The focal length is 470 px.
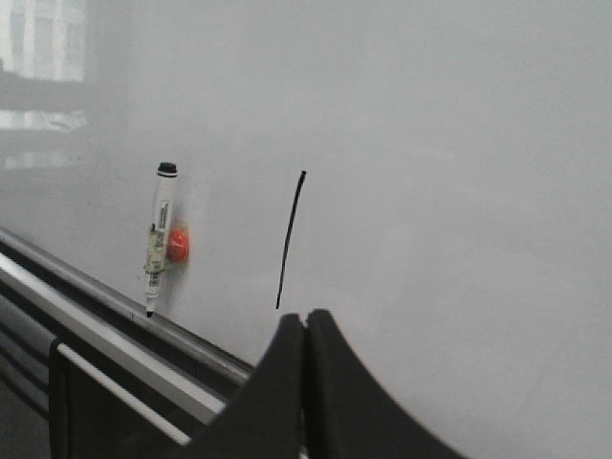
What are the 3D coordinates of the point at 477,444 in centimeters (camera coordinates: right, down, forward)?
(10.0, 13.4, 28.2)

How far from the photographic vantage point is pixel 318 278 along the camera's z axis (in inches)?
12.79

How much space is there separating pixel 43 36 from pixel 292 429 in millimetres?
568

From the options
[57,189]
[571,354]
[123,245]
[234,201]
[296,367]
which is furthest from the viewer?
[57,189]

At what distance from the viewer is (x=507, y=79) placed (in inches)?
9.44

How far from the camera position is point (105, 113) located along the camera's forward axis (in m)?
0.451

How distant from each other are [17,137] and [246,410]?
24.14 inches

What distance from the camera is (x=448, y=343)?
0.279m

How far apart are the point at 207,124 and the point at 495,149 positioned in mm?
219

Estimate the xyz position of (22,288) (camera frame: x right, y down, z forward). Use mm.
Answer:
(-369, 88, 608)

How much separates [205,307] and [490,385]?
0.758ft

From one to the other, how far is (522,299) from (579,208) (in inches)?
2.19

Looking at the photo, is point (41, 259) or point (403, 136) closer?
point (403, 136)

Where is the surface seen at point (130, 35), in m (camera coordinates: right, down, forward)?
(-0.158, -0.162, 0.415)

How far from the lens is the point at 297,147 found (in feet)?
1.052

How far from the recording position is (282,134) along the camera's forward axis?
0.327m

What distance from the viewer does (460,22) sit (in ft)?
0.820

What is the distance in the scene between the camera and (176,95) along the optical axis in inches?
15.27

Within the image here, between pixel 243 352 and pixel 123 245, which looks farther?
pixel 123 245

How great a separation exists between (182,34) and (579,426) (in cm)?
37.5

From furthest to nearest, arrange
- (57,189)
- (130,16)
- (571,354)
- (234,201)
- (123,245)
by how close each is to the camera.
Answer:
(57,189) → (123,245) → (130,16) → (234,201) → (571,354)

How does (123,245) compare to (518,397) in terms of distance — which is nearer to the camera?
(518,397)

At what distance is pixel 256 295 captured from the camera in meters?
0.361
